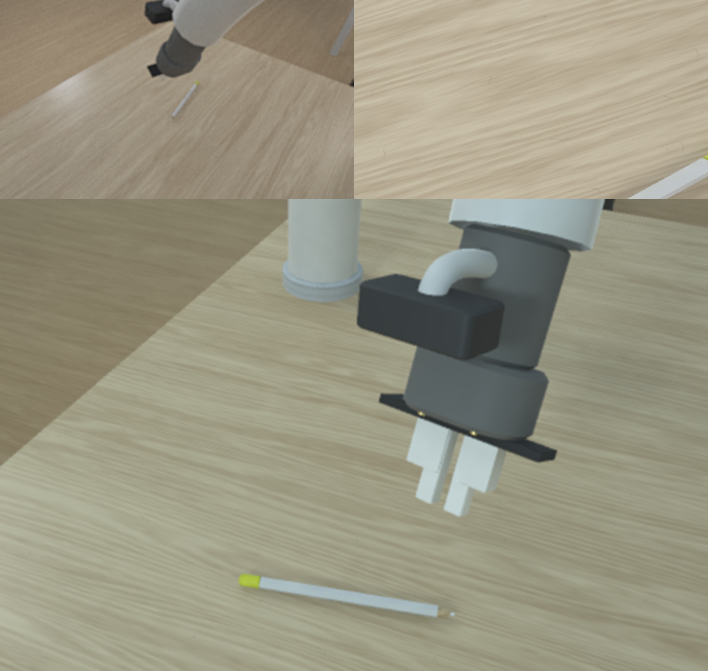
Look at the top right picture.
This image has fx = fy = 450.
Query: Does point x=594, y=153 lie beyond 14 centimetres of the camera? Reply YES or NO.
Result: YES
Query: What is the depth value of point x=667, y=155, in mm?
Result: about 232 millimetres
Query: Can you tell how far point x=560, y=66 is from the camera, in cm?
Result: about 24.0 centimetres
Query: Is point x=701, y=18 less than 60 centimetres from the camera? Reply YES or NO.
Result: YES
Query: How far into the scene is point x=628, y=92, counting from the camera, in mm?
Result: about 239 millimetres
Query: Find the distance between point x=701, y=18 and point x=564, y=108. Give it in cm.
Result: about 8.5 centimetres
